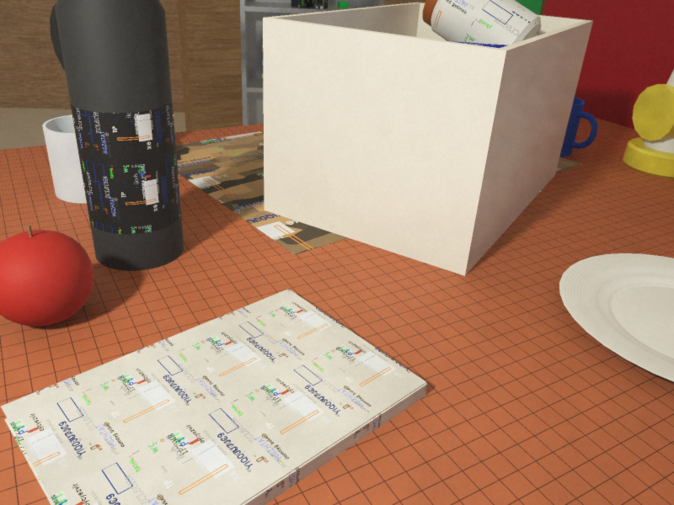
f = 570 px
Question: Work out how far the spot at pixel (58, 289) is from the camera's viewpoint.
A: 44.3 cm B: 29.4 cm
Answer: A

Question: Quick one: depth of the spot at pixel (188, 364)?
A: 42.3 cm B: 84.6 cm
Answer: A

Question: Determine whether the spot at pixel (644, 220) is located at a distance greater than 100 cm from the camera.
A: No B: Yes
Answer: A

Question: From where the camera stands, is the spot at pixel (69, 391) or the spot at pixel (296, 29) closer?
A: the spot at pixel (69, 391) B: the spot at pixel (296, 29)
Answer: A

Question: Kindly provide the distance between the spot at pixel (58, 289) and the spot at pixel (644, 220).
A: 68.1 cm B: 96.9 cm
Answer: A

